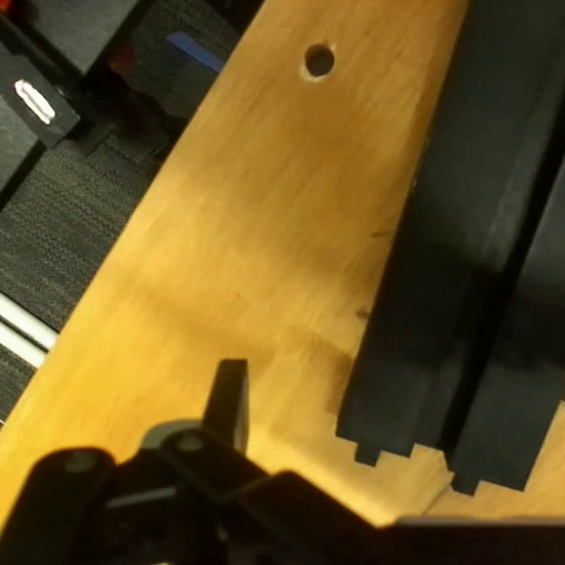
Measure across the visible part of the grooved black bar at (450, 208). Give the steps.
Real size ~ 3.5 cm
Endpoints: (412, 194), (517, 234)
Size in pixels = sqrt((517 - 412)**2 + (234 - 194)**2) = 112 px
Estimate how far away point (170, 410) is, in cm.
22.4
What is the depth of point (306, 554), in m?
0.082
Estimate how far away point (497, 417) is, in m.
0.196
